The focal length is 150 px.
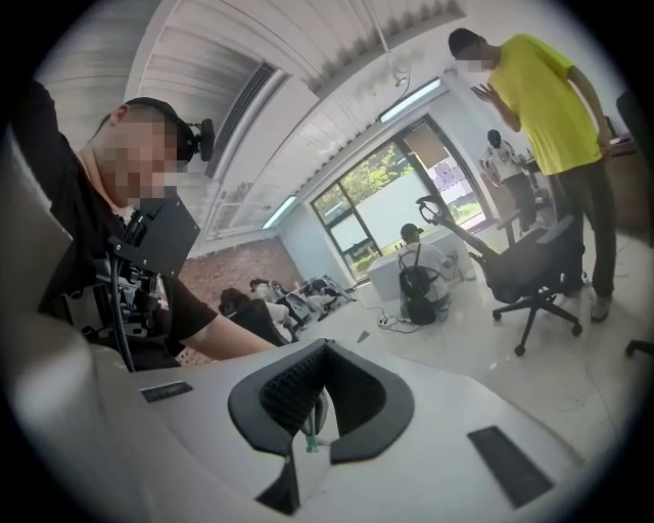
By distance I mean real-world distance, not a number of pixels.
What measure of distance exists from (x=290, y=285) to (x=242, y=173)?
17.015 feet

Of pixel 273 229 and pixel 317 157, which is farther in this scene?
pixel 273 229

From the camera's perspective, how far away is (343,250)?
6674 millimetres

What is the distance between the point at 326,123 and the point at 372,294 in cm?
523.1

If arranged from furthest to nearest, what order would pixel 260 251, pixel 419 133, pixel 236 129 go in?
pixel 260 251, pixel 419 133, pixel 236 129

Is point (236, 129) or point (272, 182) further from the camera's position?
point (272, 182)

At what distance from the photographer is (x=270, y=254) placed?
7.000 metres

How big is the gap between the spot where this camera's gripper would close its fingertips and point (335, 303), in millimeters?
5885

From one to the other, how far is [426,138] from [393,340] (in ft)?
20.585

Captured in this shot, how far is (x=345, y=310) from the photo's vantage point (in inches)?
186.06

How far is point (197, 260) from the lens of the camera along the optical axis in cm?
454.9

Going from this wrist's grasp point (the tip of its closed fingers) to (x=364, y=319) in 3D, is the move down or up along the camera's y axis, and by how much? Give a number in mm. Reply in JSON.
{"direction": "down", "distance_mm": 1412}

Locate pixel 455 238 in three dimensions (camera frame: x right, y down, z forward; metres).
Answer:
(2.628, -0.381, 2.315)

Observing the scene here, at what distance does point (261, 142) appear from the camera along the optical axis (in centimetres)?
243.5

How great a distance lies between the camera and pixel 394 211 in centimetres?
513.0

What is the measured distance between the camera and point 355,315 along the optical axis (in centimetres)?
396.0

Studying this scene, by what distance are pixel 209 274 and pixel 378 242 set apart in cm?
640.3

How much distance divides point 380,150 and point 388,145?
360mm

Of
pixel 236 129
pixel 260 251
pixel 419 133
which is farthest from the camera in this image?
pixel 260 251

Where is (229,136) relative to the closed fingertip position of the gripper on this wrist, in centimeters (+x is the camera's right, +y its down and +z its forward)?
(-148.9, -212.5, 183.7)

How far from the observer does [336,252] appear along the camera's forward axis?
21.865ft

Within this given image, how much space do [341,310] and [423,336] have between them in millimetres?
3342

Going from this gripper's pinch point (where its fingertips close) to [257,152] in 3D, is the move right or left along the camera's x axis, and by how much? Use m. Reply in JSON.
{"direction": "left", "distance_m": 1.241}

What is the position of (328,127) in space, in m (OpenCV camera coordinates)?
(0.301, -3.684, 3.474)

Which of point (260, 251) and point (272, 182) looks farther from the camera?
point (260, 251)

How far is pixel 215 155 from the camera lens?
217.5 cm

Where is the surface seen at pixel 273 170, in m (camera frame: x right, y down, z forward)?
(-1.353, -2.695, 4.152)
